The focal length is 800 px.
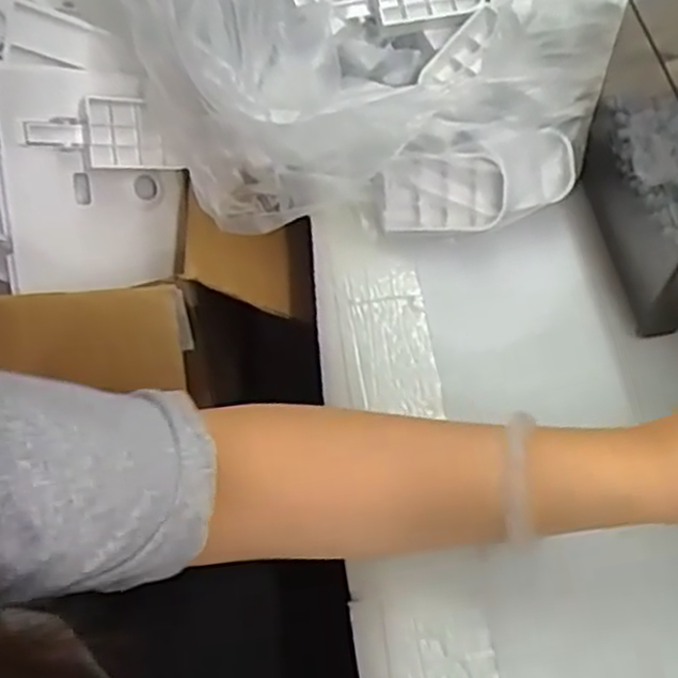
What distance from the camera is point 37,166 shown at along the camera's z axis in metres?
0.553

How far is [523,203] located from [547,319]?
0.074m

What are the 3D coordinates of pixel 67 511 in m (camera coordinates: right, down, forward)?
(-0.098, 0.063, 0.292)

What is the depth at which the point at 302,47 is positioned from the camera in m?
0.534

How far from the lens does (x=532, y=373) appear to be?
493 millimetres

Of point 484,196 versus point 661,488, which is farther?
point 484,196

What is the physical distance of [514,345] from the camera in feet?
1.637

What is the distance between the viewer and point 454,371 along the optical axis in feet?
1.645

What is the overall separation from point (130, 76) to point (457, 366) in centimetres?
30.4

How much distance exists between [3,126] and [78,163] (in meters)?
0.050

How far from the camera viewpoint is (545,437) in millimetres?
366

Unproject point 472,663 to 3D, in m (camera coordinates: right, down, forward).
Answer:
(0.067, 0.162, 0.392)

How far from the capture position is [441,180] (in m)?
0.492

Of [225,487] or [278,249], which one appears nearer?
[225,487]

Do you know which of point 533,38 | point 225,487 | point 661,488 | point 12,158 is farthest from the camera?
point 12,158

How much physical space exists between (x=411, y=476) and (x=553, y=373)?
162mm

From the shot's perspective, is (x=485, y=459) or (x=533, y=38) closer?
(x=485, y=459)

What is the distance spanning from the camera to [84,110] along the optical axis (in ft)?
1.787

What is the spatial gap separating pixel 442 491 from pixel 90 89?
0.374m

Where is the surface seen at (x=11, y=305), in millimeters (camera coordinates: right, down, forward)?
(-210, -21, 526)

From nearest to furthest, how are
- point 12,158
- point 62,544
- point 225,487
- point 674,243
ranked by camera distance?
1. point 62,544
2. point 225,487
3. point 674,243
4. point 12,158

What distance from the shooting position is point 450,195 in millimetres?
495

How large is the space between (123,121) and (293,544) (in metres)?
0.327
